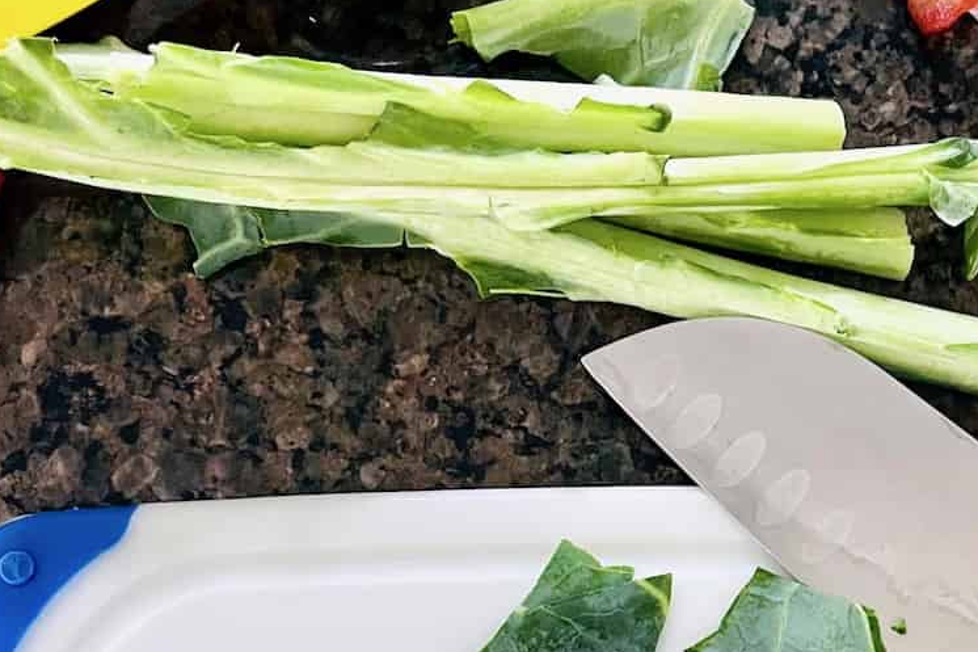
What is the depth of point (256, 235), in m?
0.392
